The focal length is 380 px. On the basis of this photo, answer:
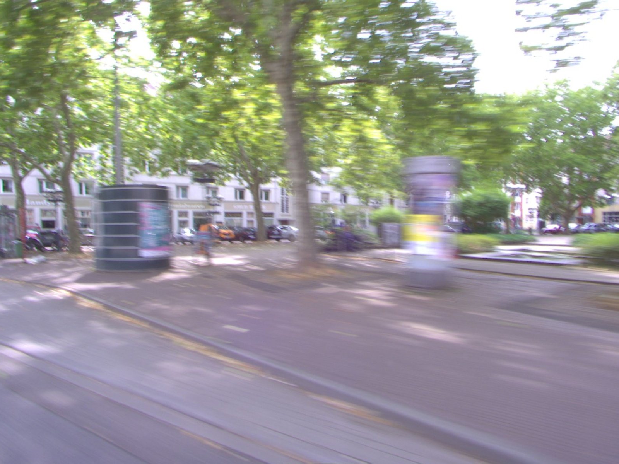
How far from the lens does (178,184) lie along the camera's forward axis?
48.8 metres

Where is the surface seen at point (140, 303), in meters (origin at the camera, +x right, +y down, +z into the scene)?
(-3.44, 1.40, 7.85)

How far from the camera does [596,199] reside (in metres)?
50.3

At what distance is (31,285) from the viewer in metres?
11.6

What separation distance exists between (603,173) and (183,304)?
52.5 metres

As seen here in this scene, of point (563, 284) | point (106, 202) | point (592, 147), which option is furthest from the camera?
point (592, 147)

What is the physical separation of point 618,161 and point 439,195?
4680cm

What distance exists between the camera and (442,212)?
8009mm

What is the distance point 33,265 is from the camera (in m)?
15.9

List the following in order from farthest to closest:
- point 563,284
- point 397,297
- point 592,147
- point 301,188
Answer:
1. point 592,147
2. point 301,188
3. point 563,284
4. point 397,297

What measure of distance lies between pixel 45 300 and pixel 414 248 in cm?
860

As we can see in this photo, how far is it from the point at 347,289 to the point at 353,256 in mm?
7813

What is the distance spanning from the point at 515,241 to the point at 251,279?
62.3 feet

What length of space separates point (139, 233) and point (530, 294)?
11.2 meters

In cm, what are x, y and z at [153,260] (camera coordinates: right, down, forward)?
(-507, 90, 1260)

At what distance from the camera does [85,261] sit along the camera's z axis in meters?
17.2

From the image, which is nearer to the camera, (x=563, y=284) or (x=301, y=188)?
(x=563, y=284)

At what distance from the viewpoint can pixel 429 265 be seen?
806 centimetres

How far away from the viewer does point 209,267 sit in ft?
45.0

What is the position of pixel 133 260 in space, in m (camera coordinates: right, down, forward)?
(-5.66, 0.90, 12.47)

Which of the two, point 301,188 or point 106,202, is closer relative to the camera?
point 301,188

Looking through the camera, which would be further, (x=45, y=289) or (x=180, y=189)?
(x=180, y=189)

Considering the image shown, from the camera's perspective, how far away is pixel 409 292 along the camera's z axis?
323 inches
